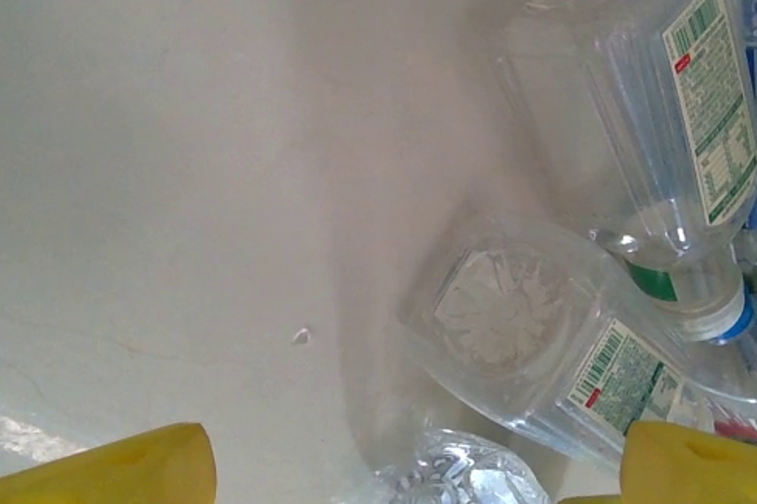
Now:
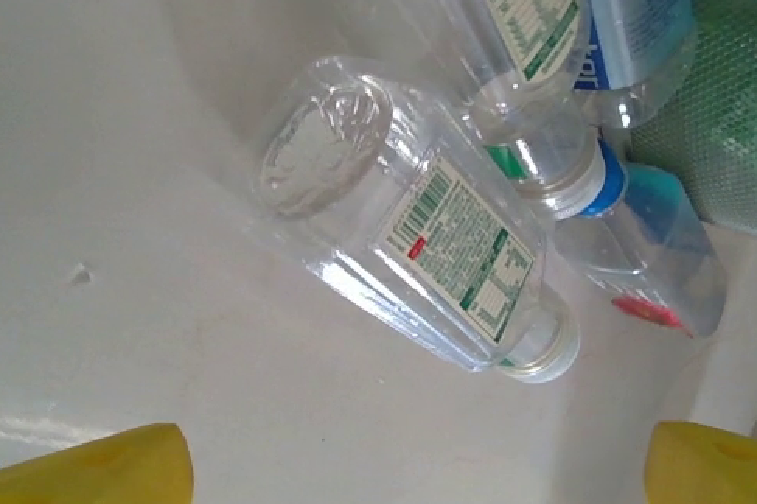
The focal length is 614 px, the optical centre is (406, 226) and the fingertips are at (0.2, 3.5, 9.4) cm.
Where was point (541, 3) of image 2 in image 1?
[732, 160]
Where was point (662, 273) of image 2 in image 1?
out of view
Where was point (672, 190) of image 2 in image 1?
out of view
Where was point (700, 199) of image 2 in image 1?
out of view
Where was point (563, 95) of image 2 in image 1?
[730, 236]
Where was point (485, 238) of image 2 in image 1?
[646, 374]
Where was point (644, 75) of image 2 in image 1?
out of view
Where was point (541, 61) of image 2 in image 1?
[723, 207]
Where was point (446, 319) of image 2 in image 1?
[611, 448]
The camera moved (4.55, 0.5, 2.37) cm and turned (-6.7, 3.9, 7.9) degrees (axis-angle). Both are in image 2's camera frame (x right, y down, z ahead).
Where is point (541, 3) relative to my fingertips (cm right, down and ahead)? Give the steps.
In image 1: (732, 160)
Lens distortion: small
Without the rotation = (732, 160) rotated by (6.7, -3.9, -7.9) degrees = (670, 48)
Shift in x = 670 - 541 = 129 px
Pixels from centre = 670 - 406 = 264 px
Depth = (focal length * move right - pixels from centre * move ahead) / shift = (614 * 4.55 - 264 * 2.37) / 129 = (2793.7 - 625.68) / 129 = 2168.02 / 129 = 16.8 cm
Right of the camera = (x - centre x) * depth / focal length = (541 - 406) * 16.8 / 614 = 3.7 cm
Down from the camera = (y - centre y) * depth / focal length = (3 - 226) * 16.8 / 614 = -6.1 cm
From the fingertips = (right, down, depth) - fingertips = (3.7, -6.1, 16.8) - (0.2, 3.5, 9.4) = (3.5, -9.6, 7.4) cm
Between the fingers? no
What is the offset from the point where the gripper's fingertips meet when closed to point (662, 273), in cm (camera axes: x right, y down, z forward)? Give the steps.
In image 1: out of view, so can't triangulate
Estimated depth ~ 28.0 cm
Right of the camera = (x - centre x) * depth / focal length = (662 - 406) * 28.0 / 614 = 11.7 cm
Down from the camera = (y - centre y) * depth / focal length = (273 - 226) * 28.0 / 614 = 2.1 cm
From the fingertips = (right, down, depth) - fingertips = (11.7, 2.1, 28.0) - (0.2, 3.5, 9.4) = (11.5, -1.4, 18.6) cm
Between the fingers? no
